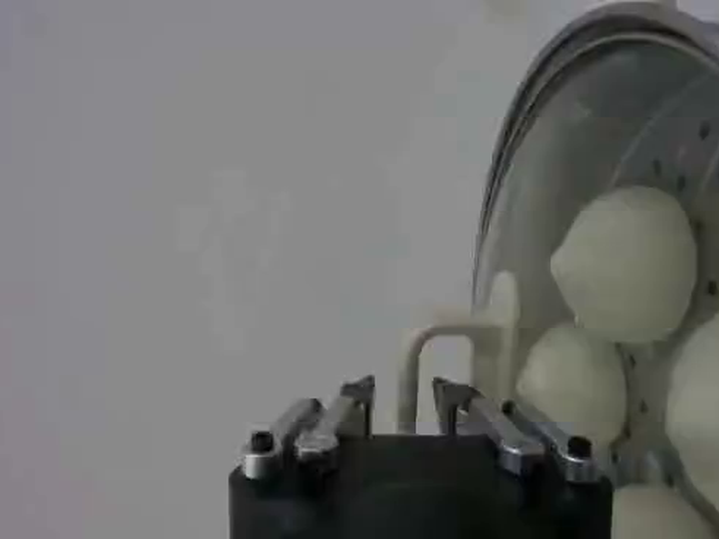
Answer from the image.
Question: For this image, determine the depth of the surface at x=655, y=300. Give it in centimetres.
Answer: 21.4

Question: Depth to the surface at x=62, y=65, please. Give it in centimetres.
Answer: 51.0

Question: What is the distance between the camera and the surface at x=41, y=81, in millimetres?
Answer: 510

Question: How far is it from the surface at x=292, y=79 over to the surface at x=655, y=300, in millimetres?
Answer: 420

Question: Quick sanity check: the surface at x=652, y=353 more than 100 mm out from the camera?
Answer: yes

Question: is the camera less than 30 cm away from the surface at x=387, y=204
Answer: no

